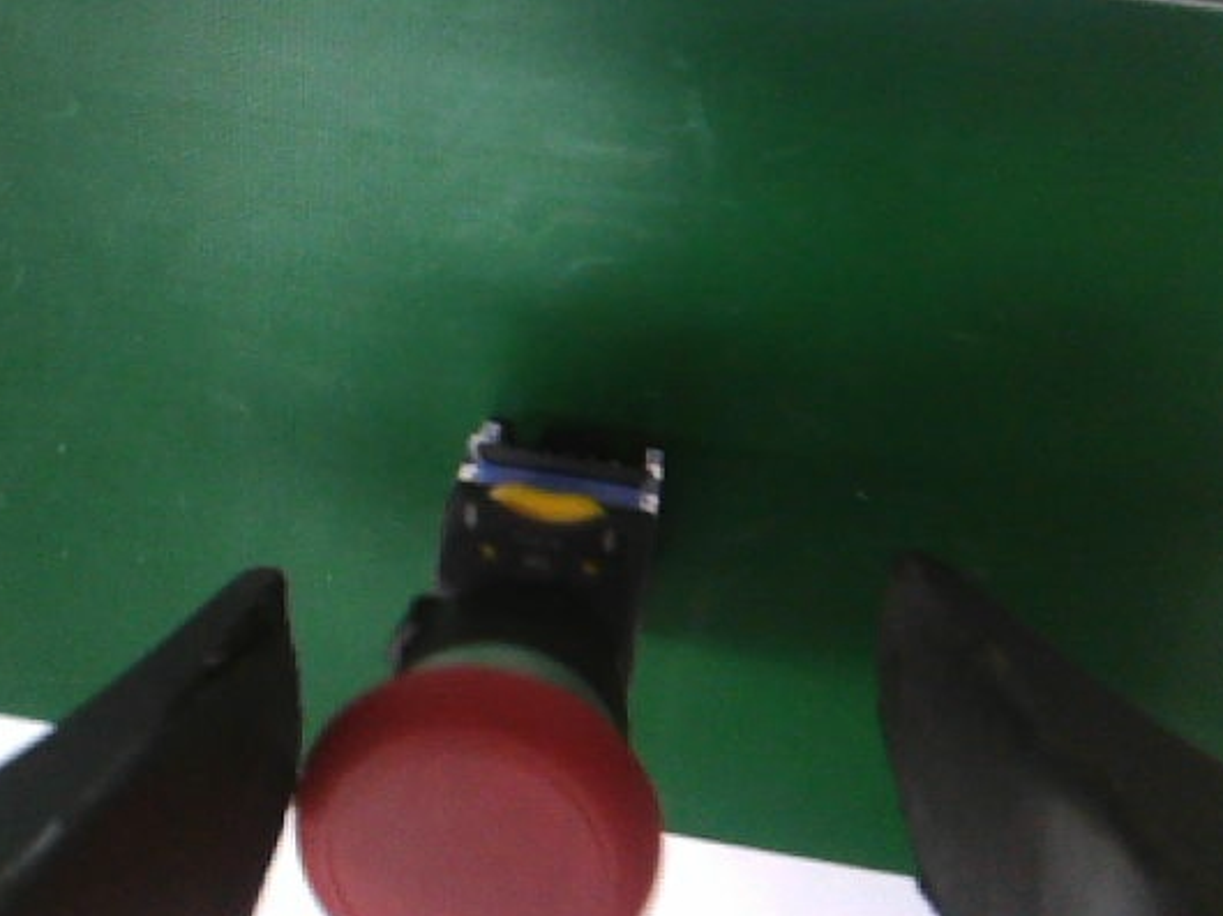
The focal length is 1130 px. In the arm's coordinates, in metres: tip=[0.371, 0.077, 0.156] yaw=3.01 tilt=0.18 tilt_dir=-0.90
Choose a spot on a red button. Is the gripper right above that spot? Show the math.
Red button: at (469, 794)
Spot straight below the gripper: (642, 525)
Error right in the image ≈ -0.012 m
Error up in the image ≈ -0.009 m
Image right, in the arm's axes = (cos(yaw), sin(yaw)) = (cos(3.01), sin(3.01)) = (-0.991, 0.131)
Image up, in the arm's axes = (-sin(yaw), cos(yaw)) = (-0.131, -0.991)
Move = error right × image right + error up × image up = -0.012 × (-0.991, 0.131) + (-0.009) × (-0.131, -0.991) = (0.013, 0.007) m
Target = tip + move = (0.371, 0.077) + (0.013, 0.007) = (0.384, 0.084) m
Length of the move = √(0.013² + 0.007²) = 0.015 m
Lined up (within 0.02 m)? 0.015 < 0.02, so yes
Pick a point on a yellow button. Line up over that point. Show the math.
Yellow button: at (552, 506)
Spot straight below the gripper: (642, 525)
Error right in the image ≈ -0.012 m
Error up in the image ≈ 0.004 m
Image right, in the arm's axes = (cos(yaw), sin(yaw)) = (cos(3.01), sin(3.01)) = (-0.991, 0.131)
Image up, in the arm's axes = (-sin(yaw), cos(yaw)) = (-0.131, -0.991)
Move = error right × image right + error up × image up = -0.012 × (-0.991, 0.131) + 0.004 × (-0.131, -0.991) = (0.011, -0.006) m
Target = tip + move = (0.371, 0.077) + (0.011, -0.006) = (0.382, 0.071) m
Length of the move = √(0.011² + (-0.006)²) = 0.013 m
Already lined up (within 0.02 m)? 0.013 < 0.02, so yes
